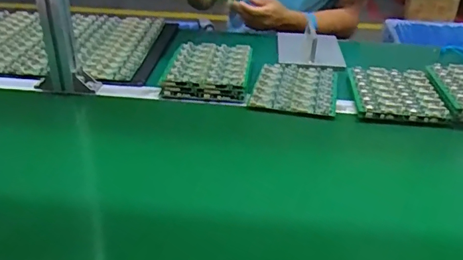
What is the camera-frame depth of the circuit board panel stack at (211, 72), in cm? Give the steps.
Edges: (163, 73), (247, 77)
Real size parallel to the image plane ≈ 16.7 cm
Apparent size = sqrt((247 - 163)^2 + (77 - 73)^2) = 84 px
Focal length ≈ 470 px
Depth = focal length * real size / apparent size = 470 * 16.7 / 84 = 93.4 cm
